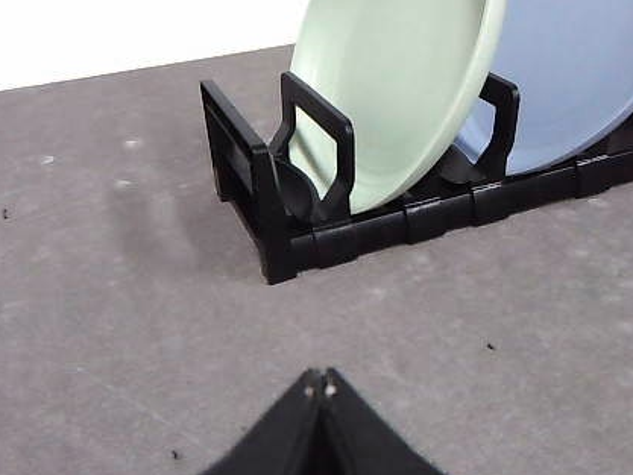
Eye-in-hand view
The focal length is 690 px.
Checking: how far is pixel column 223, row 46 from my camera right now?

72.8 cm

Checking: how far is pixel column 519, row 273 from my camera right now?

35.9 cm

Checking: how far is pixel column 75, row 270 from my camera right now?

38.9 cm

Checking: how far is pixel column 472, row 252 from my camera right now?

38.0 cm

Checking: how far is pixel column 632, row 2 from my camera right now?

40.8 cm

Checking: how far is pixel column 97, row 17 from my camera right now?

67.3 cm

